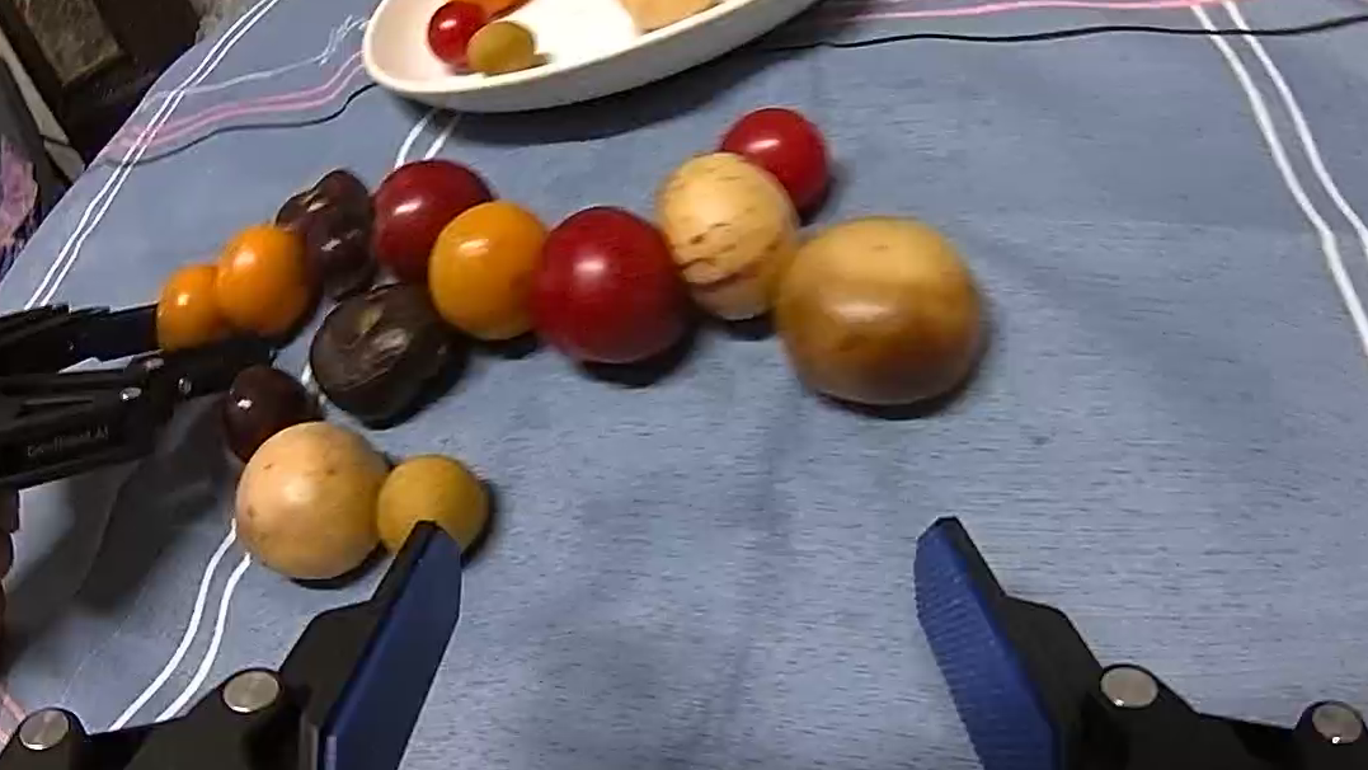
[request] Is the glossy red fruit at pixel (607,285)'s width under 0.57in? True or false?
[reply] False
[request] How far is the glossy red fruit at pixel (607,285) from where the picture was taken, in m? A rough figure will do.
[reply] Roughly 0.18m.
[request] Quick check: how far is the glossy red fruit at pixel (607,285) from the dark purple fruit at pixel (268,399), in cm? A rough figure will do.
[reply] Estimated: 11cm.
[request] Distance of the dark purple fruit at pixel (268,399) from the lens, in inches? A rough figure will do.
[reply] Looks like 8in.
